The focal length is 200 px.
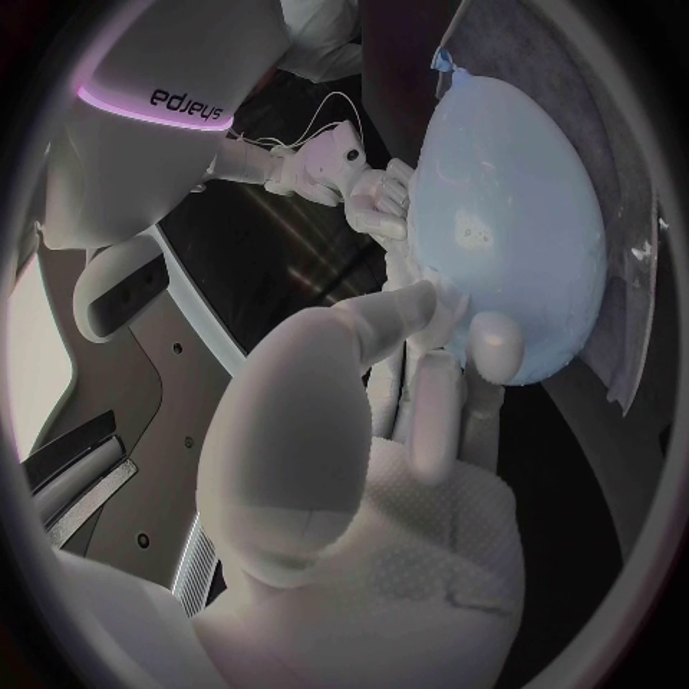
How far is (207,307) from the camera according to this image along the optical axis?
129.6cm

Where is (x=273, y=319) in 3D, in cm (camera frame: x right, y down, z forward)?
(-53.6, -15.1, 137.0)

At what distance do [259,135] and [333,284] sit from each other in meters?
0.818

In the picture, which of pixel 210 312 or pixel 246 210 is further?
pixel 210 312

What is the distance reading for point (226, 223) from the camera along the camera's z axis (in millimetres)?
1031

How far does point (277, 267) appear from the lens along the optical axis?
1176mm

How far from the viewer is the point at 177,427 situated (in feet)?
3.041

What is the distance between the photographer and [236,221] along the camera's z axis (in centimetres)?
102.9

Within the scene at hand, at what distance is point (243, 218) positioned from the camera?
1021 millimetres

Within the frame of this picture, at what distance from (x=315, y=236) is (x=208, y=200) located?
76.0 cm

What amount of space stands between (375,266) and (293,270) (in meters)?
0.511

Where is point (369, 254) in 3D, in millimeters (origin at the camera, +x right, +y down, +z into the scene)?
(135, -428, 1108)

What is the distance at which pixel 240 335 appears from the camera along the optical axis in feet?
4.808

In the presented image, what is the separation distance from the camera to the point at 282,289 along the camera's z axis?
1.249 m

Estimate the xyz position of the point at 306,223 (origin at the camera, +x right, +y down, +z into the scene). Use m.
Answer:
(-0.232, -0.564, 1.035)

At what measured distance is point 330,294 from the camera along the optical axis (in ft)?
4.115

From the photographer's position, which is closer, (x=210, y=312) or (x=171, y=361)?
(x=171, y=361)

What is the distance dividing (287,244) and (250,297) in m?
0.441

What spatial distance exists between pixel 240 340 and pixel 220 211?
2.728ft

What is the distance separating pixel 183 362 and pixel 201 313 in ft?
1.124
